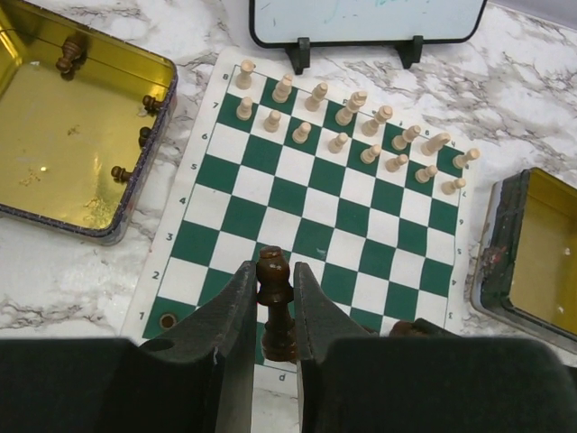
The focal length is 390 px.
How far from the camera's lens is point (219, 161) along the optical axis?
39.7 cm

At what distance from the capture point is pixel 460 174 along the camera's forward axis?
18.64 inches

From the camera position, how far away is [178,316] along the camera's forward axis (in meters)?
0.351

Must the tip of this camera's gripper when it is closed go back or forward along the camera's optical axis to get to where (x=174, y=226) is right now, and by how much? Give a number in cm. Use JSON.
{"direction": "forward", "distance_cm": 22.0}

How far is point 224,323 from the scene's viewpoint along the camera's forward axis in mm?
87

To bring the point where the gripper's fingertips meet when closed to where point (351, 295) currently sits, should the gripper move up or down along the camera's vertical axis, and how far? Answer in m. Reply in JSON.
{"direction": "down", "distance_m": 0.060}

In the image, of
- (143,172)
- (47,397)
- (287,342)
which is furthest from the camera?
(143,172)

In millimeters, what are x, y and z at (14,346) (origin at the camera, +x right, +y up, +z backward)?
(-24, -11, -34)

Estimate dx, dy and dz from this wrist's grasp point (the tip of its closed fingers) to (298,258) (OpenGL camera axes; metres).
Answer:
(0.015, -0.022, -0.245)

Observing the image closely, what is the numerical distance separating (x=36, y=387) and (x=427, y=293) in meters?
0.432

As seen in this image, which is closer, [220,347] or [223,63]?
[220,347]

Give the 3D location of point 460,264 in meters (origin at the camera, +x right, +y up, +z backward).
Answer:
(0.197, -0.055, -0.440)

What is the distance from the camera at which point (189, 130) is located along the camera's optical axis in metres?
0.398

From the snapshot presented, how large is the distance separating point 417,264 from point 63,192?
1.177ft

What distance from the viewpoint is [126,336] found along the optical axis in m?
0.336

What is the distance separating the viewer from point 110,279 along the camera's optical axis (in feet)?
1.132

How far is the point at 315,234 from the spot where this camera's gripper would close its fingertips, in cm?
25.7

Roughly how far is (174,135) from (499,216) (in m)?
0.373

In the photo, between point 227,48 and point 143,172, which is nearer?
point 143,172

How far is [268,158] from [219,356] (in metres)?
0.357

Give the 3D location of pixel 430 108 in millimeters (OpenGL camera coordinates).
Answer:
(179, 136, -488)

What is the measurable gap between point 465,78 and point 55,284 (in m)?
0.533

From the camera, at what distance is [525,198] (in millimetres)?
420

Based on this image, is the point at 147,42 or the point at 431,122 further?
the point at 431,122

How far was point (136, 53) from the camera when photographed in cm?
35.8

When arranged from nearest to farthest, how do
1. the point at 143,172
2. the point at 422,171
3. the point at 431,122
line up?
the point at 143,172 → the point at 422,171 → the point at 431,122

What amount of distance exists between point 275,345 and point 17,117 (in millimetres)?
346
